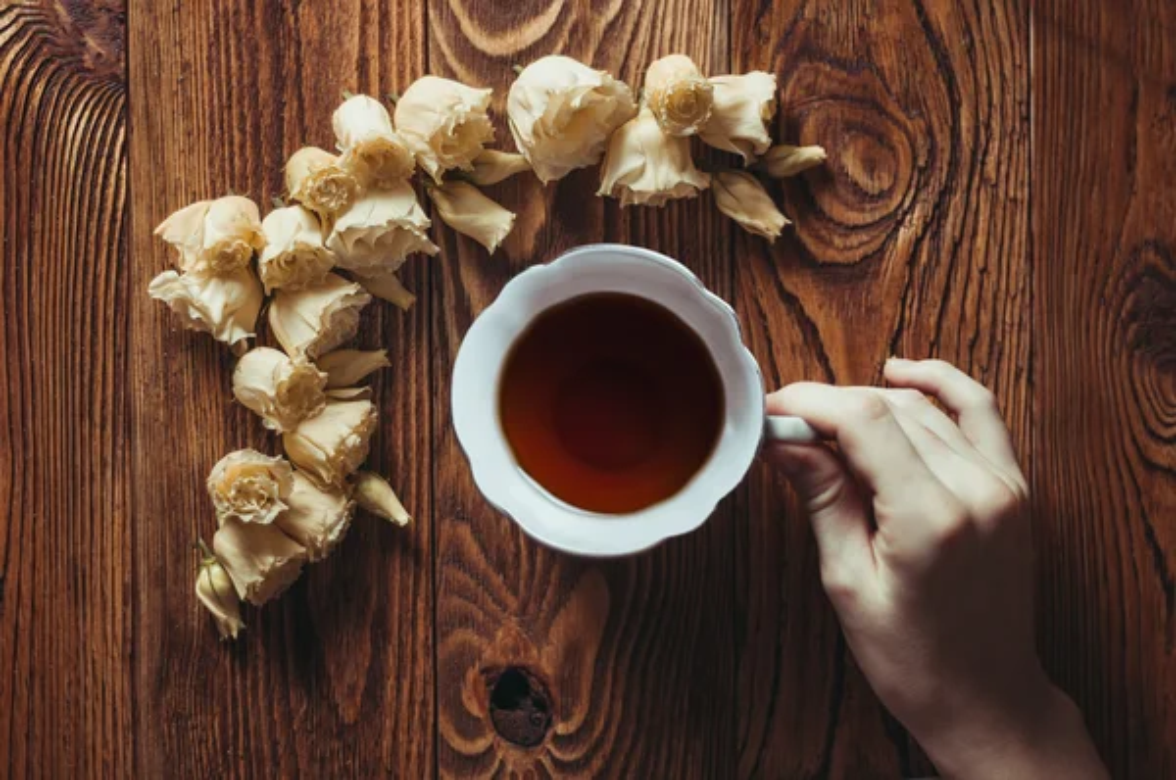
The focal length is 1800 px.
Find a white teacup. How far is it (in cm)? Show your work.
Position in the image: (657, 291)
Edges: (453, 389), (814, 432)
Apparent size = √((814 - 453)² + (432 - 389)²) = 364 px
Physical size ≈ 11.7 cm
Distance = focal length · physical size / apparent size = 1800 · 11.7 / 364 = 57.9 cm
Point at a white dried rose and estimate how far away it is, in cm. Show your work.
Position in the image: (565, 114)
Edges: (516, 144), (622, 81)
Apparent size = √((622 - 516)² + (144 - 81)²) = 123 px
Physical size ≈ 4.0 cm
Distance = focal length · physical size / apparent size = 1800 · 4.0 / 123 = 58.5 cm
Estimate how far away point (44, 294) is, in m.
0.616
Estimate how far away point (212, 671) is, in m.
0.617
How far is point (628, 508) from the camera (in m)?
0.586
